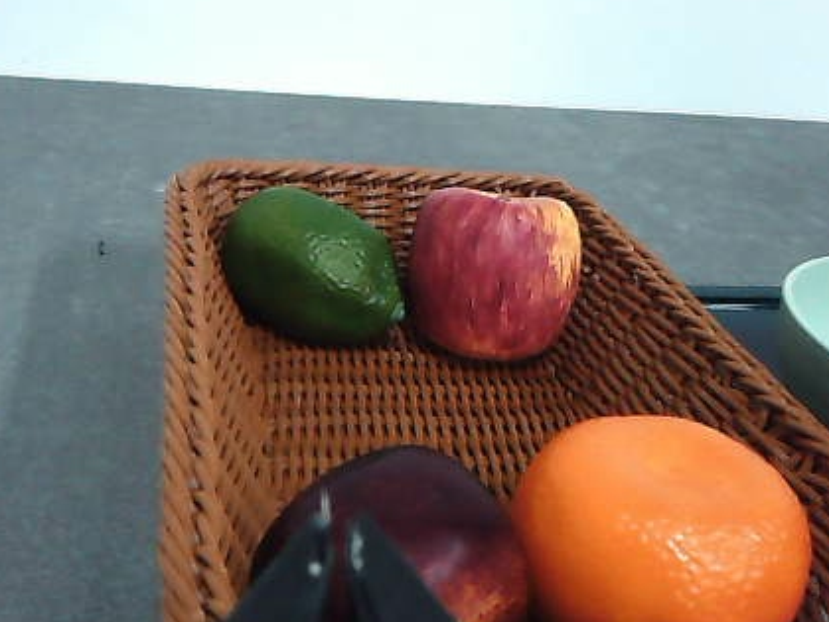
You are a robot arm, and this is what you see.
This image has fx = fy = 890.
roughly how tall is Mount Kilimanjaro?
About 5,895 metres
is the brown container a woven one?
Yes, it has a woven, wicker-like surface.
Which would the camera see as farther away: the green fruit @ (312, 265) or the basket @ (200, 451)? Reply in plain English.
The green fruit is more distant.
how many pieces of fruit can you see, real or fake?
There are four pieces of fruit.
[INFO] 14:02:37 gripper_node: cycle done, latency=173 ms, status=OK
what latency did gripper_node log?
The logged latency was 173 ms.
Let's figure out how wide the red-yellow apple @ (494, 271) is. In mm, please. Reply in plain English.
The red-yellow apple @ (494, 271): about 67 mm.
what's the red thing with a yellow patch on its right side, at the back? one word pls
Apple
